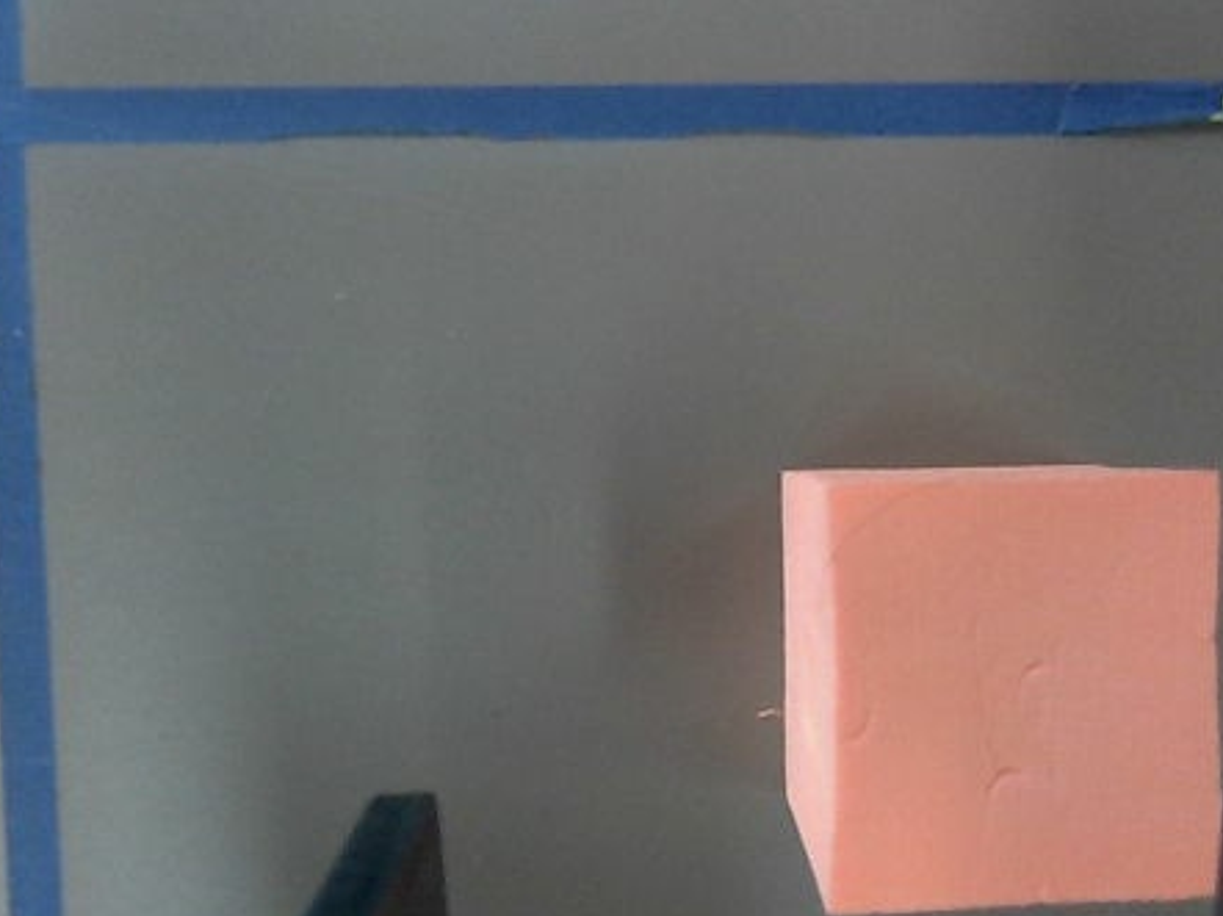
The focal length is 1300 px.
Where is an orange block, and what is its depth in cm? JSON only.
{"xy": [1003, 729], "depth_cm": 18.4}
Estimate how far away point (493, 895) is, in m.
0.244
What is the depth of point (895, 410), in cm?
24.1
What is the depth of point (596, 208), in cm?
23.6
